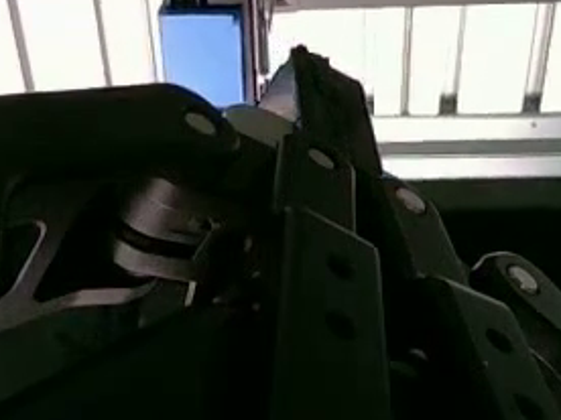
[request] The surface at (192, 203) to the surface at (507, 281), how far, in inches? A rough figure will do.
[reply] 2 in
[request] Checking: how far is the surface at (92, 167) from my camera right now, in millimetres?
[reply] 97 mm
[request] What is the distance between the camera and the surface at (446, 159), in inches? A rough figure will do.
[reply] 16 in
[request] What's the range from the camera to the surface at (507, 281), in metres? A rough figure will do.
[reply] 0.12 m
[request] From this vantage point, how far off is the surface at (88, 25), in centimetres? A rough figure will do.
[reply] 36 cm
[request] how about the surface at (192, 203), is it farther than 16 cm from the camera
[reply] no
